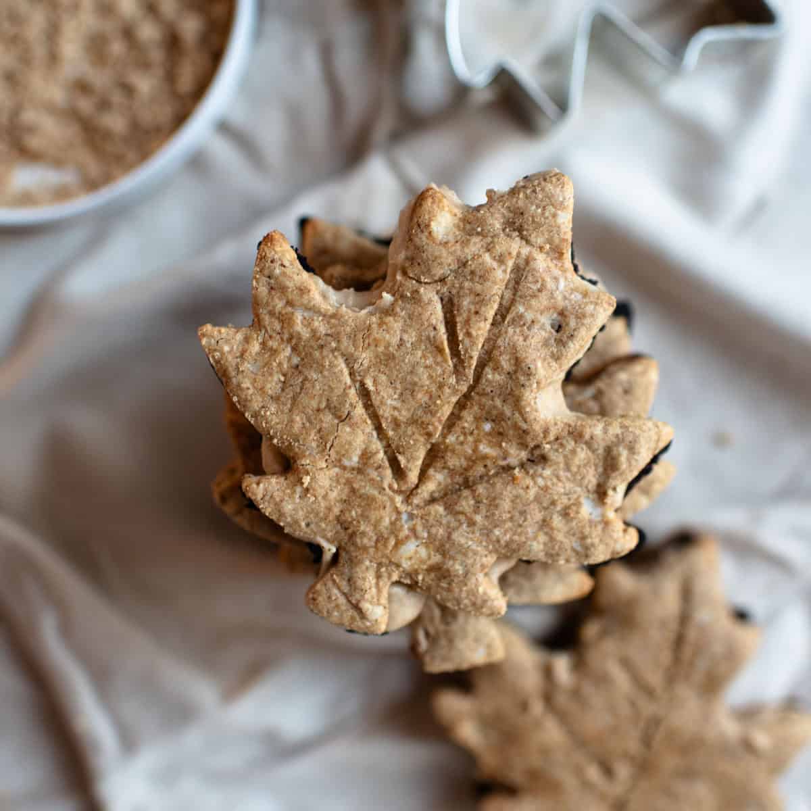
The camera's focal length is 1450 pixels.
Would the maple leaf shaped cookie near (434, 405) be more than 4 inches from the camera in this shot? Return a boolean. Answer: True
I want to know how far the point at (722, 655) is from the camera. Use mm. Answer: 291 millimeters
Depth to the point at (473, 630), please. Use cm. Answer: 23.7 centimeters
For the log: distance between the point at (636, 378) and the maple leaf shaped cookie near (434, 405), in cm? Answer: 3.6 centimeters
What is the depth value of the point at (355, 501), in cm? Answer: 21.9 centimeters
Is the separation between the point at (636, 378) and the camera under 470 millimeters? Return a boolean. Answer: True
